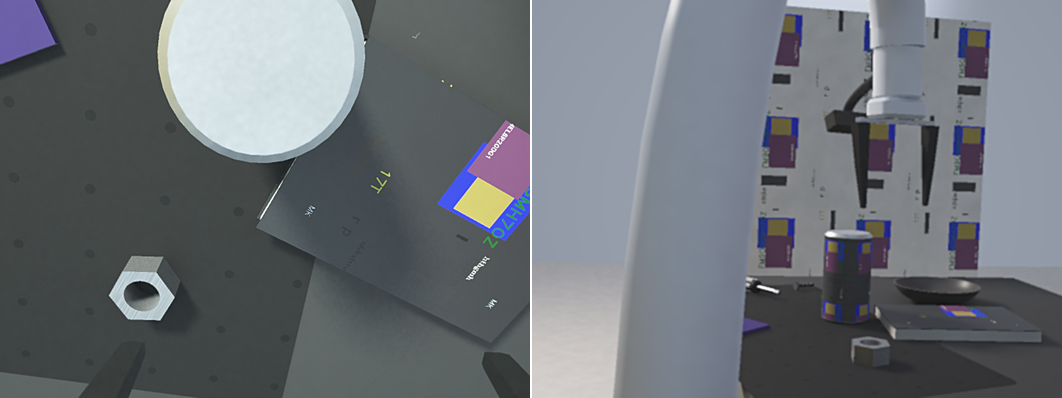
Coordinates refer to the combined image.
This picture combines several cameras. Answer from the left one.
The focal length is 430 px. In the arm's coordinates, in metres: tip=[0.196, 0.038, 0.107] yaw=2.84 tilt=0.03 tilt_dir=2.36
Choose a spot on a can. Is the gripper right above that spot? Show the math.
Can: pixel (261, 72)
Where the gripper would land: (290, 179)
Gap right in the image ≈ -0.016 m
Gap up in the image ≈ 0.074 m
Image right, in the arm's axes = (cos(yaw), sin(yaw)) = (cos(2.84), sin(2.84)) = (-0.955, 0.297)
Image up, in the arm's axes = (-sin(yaw), cos(yaw)) = (-0.297, -0.955)
Move = gap right × image right + gap up × image up = -0.016 × (-0.955, 0.297) + 0.074 × (-0.297, -0.955) = (-0.007, -0.075) m
Target = tip + move = (0.196, 0.038) + (-0.007, -0.075) = (0.189, -0.037) m
Length of the move = √((-0.007)² + (-0.075)²) = 0.075 m
Lined up (within 0.02 m)? 0.075 ≥ 0.02, so no
